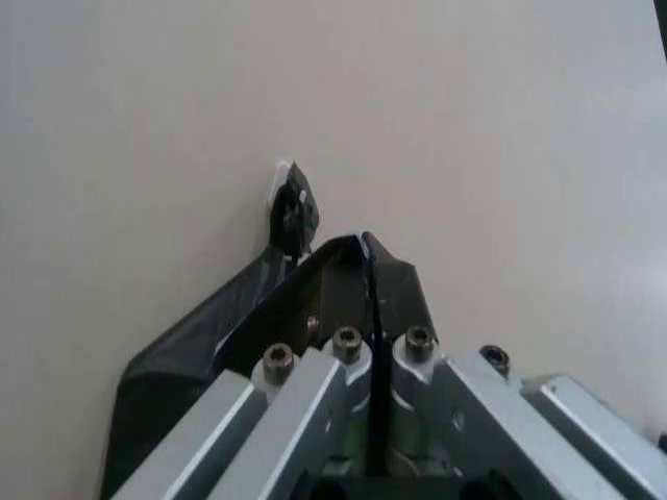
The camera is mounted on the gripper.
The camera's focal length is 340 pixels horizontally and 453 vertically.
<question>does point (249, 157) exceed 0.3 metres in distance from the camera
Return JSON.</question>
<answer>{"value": true}</answer>
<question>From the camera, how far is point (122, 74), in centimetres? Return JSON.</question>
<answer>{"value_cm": 32.2}</answer>
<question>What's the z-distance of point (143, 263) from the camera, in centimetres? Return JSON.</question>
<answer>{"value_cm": 34.0}</answer>
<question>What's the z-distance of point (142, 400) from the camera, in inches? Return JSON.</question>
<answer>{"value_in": 12.5}</answer>
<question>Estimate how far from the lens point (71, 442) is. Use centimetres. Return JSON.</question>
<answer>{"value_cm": 31.0}</answer>
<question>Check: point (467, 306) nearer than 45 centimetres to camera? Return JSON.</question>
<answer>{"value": false}</answer>
